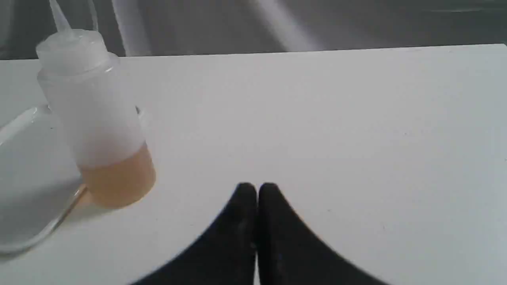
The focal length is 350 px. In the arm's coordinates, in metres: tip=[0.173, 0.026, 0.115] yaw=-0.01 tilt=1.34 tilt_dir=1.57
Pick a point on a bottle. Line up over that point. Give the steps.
Bottle: pixel (95, 122)
Going straight down, the gripper lands: below the image
Offset right in the image ≈ -0.152 m
Offset up in the image ≈ 0.187 m
Image right, in the arm's axes = (cos(yaw), sin(yaw)) = (cos(-0.01), sin(-0.01)) = (1.000, -0.010)
Image up, in the arm's axes = (-sin(yaw), cos(yaw)) = (0.010, 1.000)
Move = offset right * image right + offset up * image up = -0.152 * (1.000, -0.010) + 0.187 * (0.010, 1.000) = (-0.150, 0.189) m
Goal = tip + move = (0.173, 0.026) + (-0.150, 0.189) = (0.023, 0.215) m
Length of the move = sqrt((-0.150)^2 + 0.189^2) = 0.241 m
Lined up before moving (within 0.02 m)? 0.241 >= 0.02, so no
